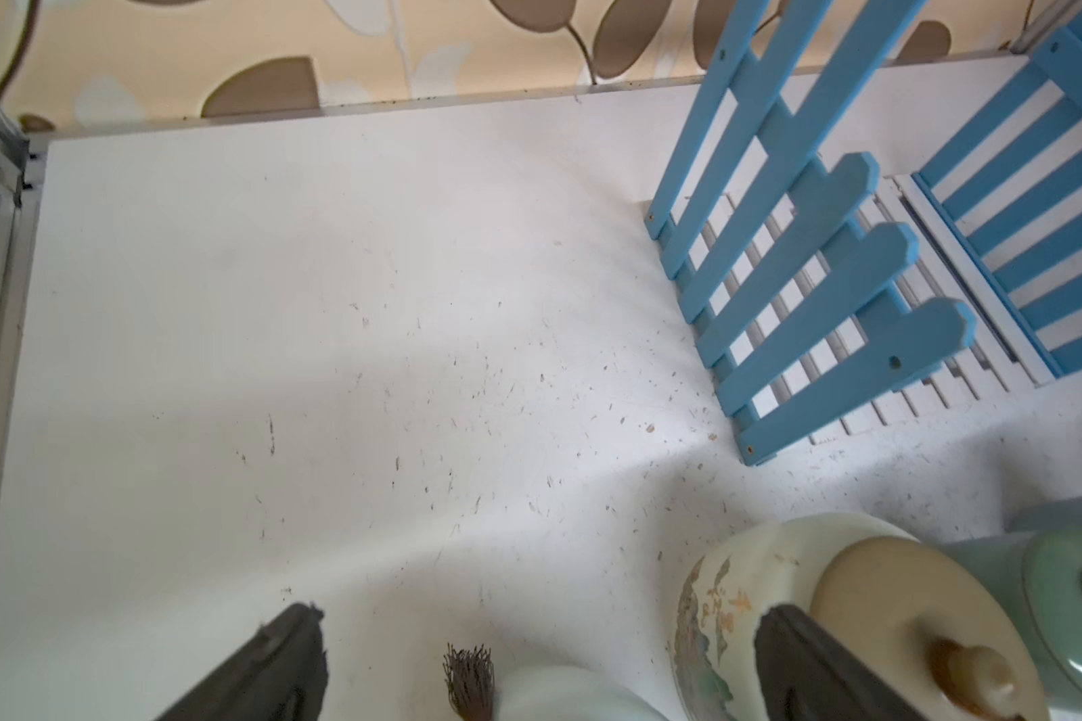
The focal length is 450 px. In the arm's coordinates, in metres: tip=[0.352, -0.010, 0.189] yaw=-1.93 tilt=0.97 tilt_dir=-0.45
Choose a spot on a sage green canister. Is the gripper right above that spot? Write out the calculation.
Sage green canister: at (1030, 571)
Going straight down, the gripper lands at: (503, 630)
Offset right in the picture ≈ 0.253 m
Offset up in the picture ≈ 0.023 m
Picture right, in the arm's axes = (cos(yaw), sin(yaw)) = (cos(-1.93), sin(-1.93)) = (-0.352, -0.936)
Picture up, in the arm's axes = (-sin(yaw), cos(yaw)) = (0.936, -0.352)
Move = offset right × picture right + offset up × picture up = 0.253 × (-0.352, -0.936) + 0.023 × (0.936, -0.352) = (-0.068, -0.245) m
Target = tip + move = (0.352, -0.010) + (-0.068, -0.245) = (0.284, -0.255) m
Length of the move = √((-0.068)² + (-0.245)²) = 0.254 m
Lined up (within 0.02 m)? 0.254 ≥ 0.02, so no
